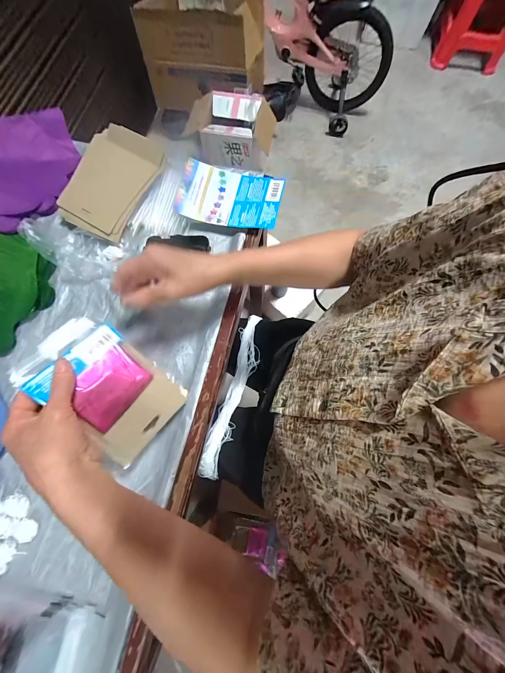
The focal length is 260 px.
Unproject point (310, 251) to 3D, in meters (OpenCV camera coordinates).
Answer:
(0.082, -0.120, 0.369)

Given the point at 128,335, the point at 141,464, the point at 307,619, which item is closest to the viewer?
the point at 307,619

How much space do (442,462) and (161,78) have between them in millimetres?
1812

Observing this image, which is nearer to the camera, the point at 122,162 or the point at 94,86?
the point at 122,162

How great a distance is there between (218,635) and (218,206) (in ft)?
1.784

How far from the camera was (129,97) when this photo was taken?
132.1 centimetres

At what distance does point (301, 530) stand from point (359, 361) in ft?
0.586

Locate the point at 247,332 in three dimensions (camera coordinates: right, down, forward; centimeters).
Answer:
(-1.2, -1.0, 59.6)

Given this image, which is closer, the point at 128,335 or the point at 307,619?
the point at 307,619

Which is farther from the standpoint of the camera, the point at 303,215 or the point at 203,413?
the point at 303,215

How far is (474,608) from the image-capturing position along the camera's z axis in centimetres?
13.3

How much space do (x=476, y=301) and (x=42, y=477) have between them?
392mm

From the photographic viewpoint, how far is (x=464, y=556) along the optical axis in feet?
0.475

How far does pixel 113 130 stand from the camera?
475mm

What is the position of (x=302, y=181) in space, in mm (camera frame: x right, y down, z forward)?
(271, -841, 1423)

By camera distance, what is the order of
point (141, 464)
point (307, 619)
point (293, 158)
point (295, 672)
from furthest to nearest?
point (293, 158) → point (141, 464) → point (307, 619) → point (295, 672)

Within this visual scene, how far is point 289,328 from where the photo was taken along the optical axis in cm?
60.9

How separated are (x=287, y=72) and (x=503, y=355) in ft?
6.416

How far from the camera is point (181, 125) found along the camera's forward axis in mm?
1345

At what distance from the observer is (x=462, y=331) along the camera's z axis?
0.569ft

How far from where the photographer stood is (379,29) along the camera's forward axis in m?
1.324

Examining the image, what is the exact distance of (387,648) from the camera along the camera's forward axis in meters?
0.154

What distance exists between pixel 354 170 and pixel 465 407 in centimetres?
166.7
